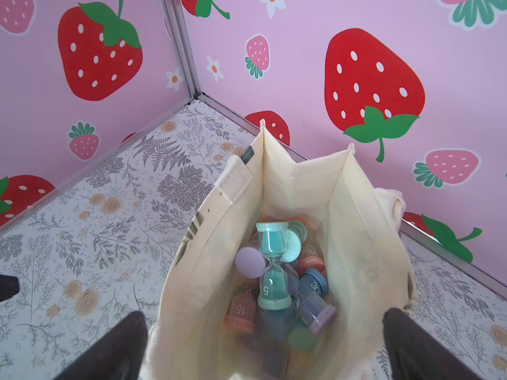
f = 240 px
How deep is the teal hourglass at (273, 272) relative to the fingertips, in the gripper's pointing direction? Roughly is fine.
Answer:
around 17 centimeters
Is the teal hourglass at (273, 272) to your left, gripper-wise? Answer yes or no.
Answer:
no
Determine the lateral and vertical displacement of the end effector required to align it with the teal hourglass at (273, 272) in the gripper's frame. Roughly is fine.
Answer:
1 centimeter right; 14 centimeters down
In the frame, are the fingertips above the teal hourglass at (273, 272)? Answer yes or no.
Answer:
no
